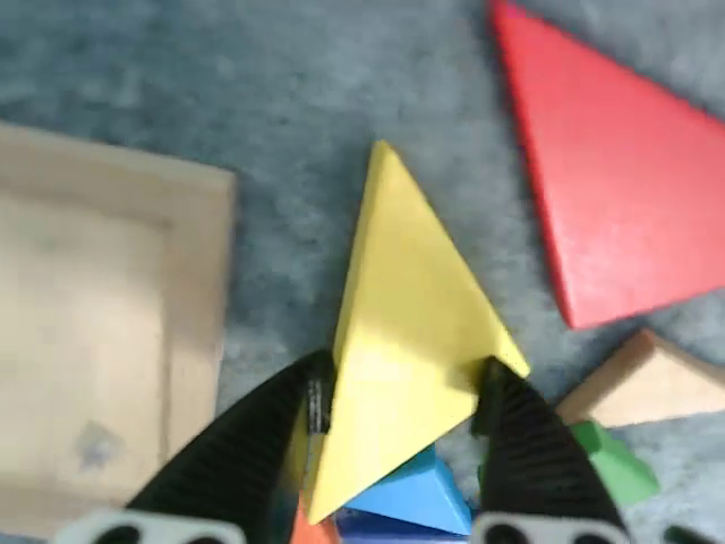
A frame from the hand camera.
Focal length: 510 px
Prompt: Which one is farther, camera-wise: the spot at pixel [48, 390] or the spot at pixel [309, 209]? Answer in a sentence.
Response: Out of the spot at pixel [48, 390] and the spot at pixel [309, 209], the one further from the camera is the spot at pixel [48, 390].

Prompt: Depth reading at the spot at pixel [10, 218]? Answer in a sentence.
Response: In camera coordinates, the spot at pixel [10, 218] has a depth of 9.4 centimetres.

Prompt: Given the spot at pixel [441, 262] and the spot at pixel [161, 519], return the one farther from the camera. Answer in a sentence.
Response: Checking the spot at pixel [441, 262] against the spot at pixel [161, 519], the farther from the camera turns out to be the spot at pixel [441, 262].

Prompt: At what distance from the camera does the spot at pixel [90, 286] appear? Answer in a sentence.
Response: From the lens, the spot at pixel [90, 286] is about 10.4 centimetres away.

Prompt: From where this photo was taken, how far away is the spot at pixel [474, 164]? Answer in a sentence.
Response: Looking through the camera, the spot at pixel [474, 164] is about 9.0 centimetres away.

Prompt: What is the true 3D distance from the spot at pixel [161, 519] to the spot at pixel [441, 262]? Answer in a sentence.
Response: distance from the spot at pixel [161, 519] to the spot at pixel [441, 262] is roughly 6.3 centimetres

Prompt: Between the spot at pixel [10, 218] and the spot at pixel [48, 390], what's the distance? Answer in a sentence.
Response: The segment joining the spot at pixel [10, 218] and the spot at pixel [48, 390] has a length of 4.8 centimetres.

